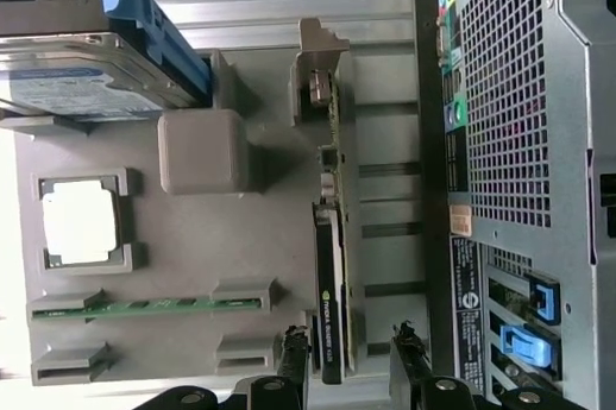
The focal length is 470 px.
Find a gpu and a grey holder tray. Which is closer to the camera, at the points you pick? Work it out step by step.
Gpu: pixel (331, 275), depth ≈ 22.9 cm
Grey holder tray: pixel (201, 155), depth ≈ 16.1 cm
Comparison: 16.1 < 22.9
Closer to the camera: grey holder tray
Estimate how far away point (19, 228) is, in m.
0.30
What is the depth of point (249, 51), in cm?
30.1
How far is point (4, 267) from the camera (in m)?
0.30
